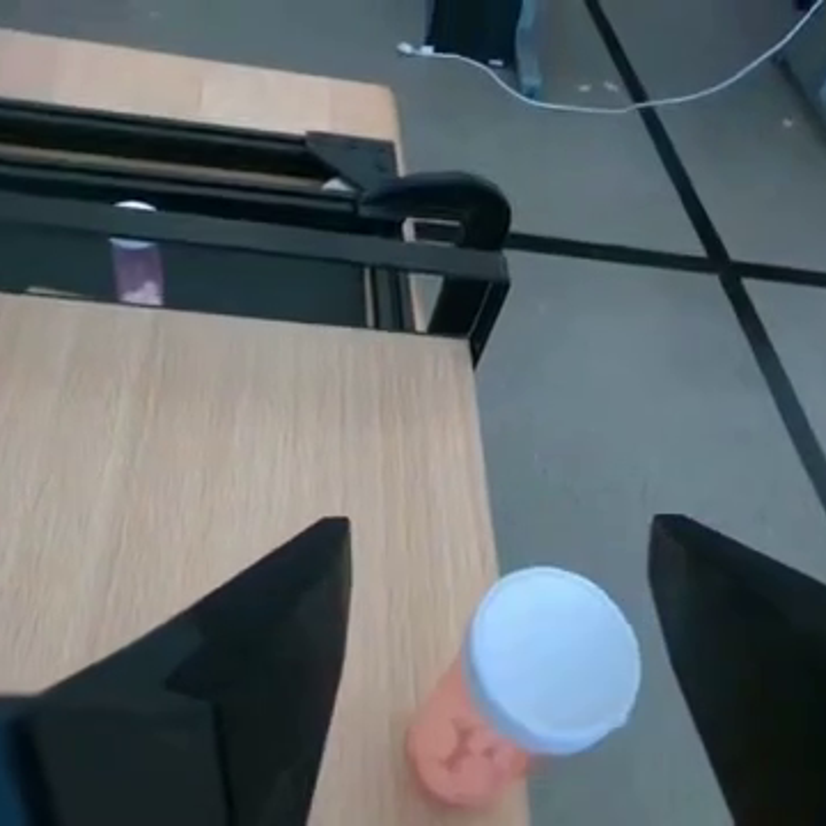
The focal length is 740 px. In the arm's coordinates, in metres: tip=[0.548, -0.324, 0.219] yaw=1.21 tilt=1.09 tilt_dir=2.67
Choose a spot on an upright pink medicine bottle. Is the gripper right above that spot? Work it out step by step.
Upright pink medicine bottle: at (544, 666)
Where the gripper would land: (418, 685)
Error right in the picture ~ 0.009 m
Error up in the picture ~ -0.014 m (measured in the arm's xy plane; from this camera angle, the point appears above the landing spot)
Picture right, in the arm's axes = (cos(yaw), sin(yaw)) = (cos(1.21), sin(1.21)) = (0.353, 0.936)
Picture up, in the arm's axes = (-sin(yaw), cos(yaw)) = (-0.936, 0.353)
Move = error right * picture right + error up * picture up = 0.009 * (0.353, 0.936) + (-0.014) * (-0.936, 0.353) = (0.016, 0.003) m
Target = tip + move = (0.548, -0.324) + (0.016, 0.003) = (0.564, -0.321) m
Distance to move = sqrt(0.016**2 + 0.003**2) = 0.016 m
Lined up (within 0.02 m)? 0.016 < 0.02, so yes
